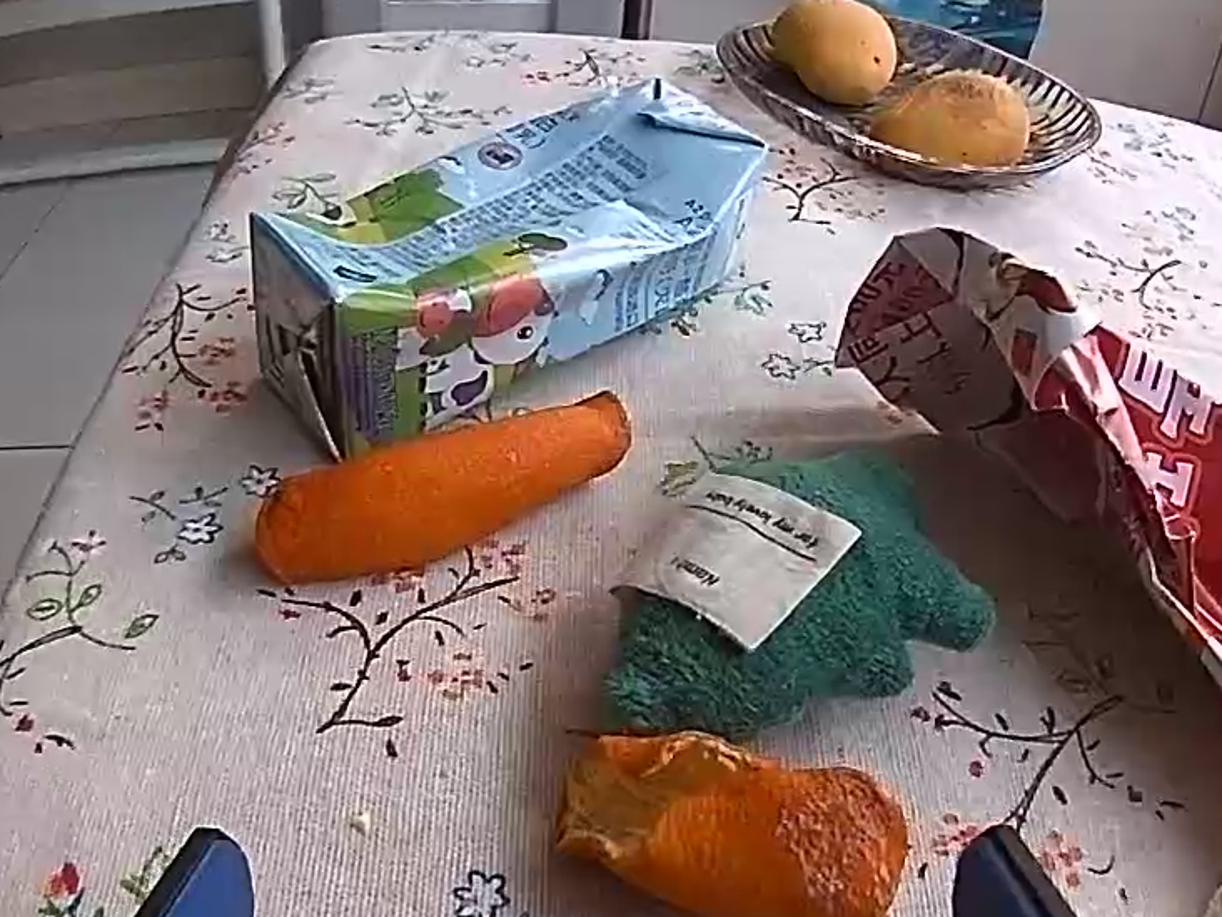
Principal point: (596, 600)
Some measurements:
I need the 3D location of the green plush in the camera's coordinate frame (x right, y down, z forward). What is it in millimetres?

(30, 5, 161)

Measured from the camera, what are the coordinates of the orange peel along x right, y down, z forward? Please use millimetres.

(20, 38, 140)

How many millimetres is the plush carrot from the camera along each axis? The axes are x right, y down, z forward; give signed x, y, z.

(-30, -16, 188)

